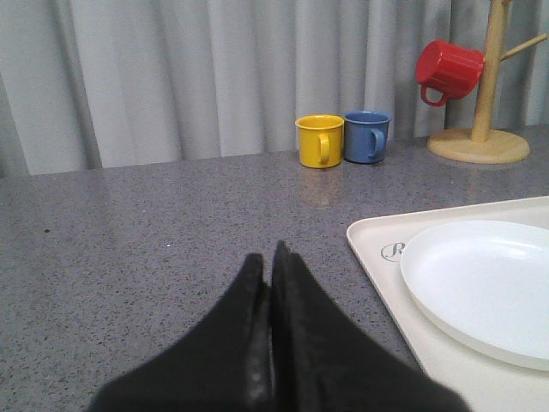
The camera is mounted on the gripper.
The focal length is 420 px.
<question>Depth reading at the white plate? Roughly is fine. Don't use digits.</question>
<answer>Thirty-seven centimetres.</answer>
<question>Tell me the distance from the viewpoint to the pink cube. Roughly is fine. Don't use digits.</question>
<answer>Not visible.</answer>
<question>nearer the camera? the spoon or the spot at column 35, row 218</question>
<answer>No spoon visible.</answer>
<question>Is the yellow mug out past 90 centimetres from the camera?</question>
<answer>Nope.</answer>
